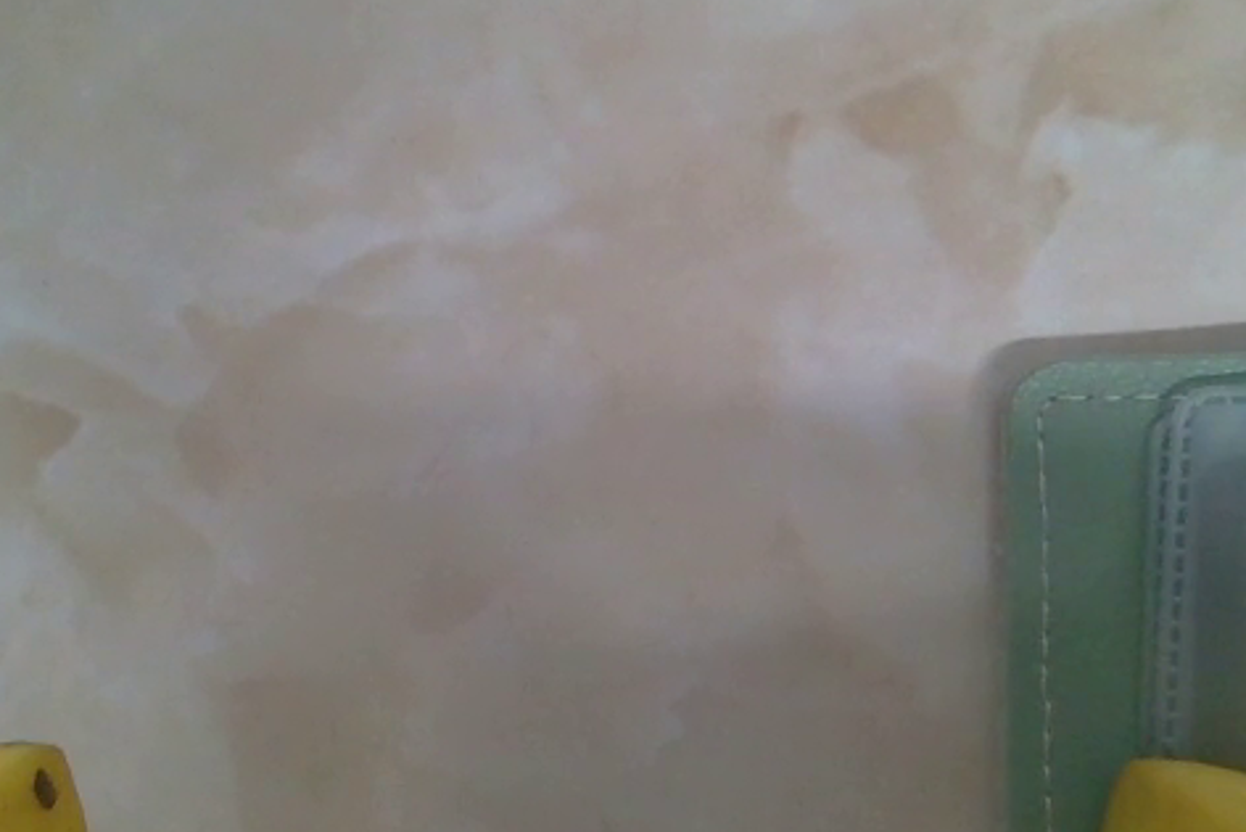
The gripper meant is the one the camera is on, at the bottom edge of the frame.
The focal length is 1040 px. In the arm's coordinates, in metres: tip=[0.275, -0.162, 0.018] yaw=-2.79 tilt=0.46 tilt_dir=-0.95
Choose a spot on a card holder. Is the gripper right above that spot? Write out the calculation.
Card holder: at (1078, 656)
Going straight down, the gripper lands at: (605, 768)
Error right in the image ≈ 0.043 m
Error up in the image ≈ 0.013 m
Image right, in the arm's axes = (cos(yaw), sin(yaw)) = (cos(-2.79), sin(-2.79)) = (-0.939, -0.344)
Image up, in the arm's axes = (-sin(yaw), cos(yaw)) = (0.344, -0.939)
Move = error right × image right + error up × image up = 0.043 × (-0.939, -0.344) + 0.013 × (0.344, -0.939) = (-0.036, -0.027) m
Target = tip + move = (0.275, -0.162) + (-0.036, -0.027) = (0.239, -0.189) m
Distance to move = √((-0.036)² + (-0.027)²) = 0.045 m
Lined up (within 0.02 m)? 0.045 ≥ 0.02, so no
